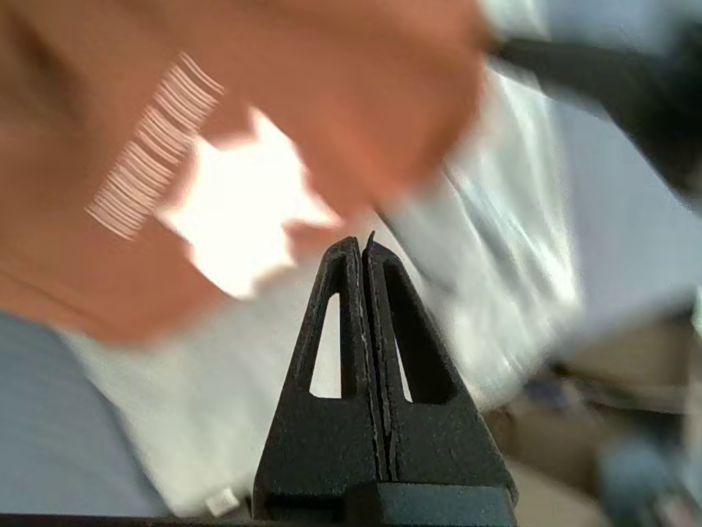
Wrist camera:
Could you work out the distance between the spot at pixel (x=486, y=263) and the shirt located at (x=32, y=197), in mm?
approx. 319mm

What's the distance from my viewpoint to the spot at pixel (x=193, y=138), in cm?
approx. 23.4cm

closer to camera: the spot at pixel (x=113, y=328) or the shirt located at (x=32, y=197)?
the shirt located at (x=32, y=197)

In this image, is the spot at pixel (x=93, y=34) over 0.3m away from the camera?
nope

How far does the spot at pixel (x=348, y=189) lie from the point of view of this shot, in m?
approx. 0.298m

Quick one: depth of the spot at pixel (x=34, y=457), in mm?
approx. 224mm

